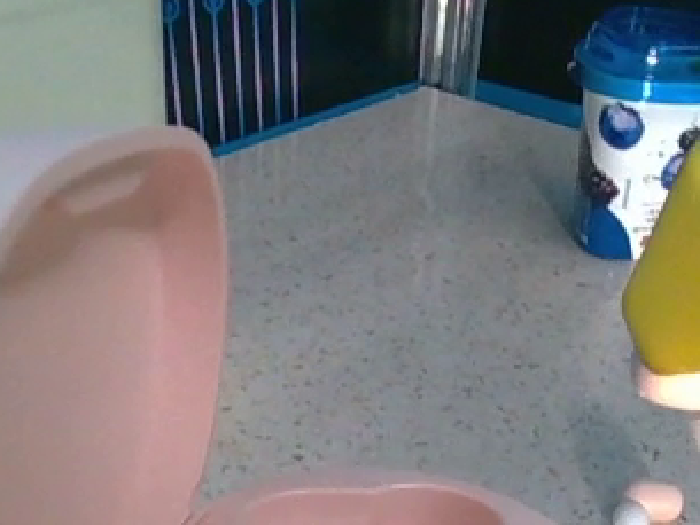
- How much distance separates the camera from the surface at [136, 241]?
- Maybe 8.0 cm.
- How much distance separates the camera from the surface at [655, 347]?
- Maybe 14.4 cm.
- How much distance separates the camera from the surface at [698, 104]?
- Maybe 42.9 cm.
- How much distance separates the camera from the surface at [457, 79]?
- Maybe 79.0 cm.
- How much distance separates the camera from the surface at [258, 420]?
- Maybe 34.6 cm.
- How much distance separates the camera from the surface at [37, 278]?
- Maybe 6.6 cm.
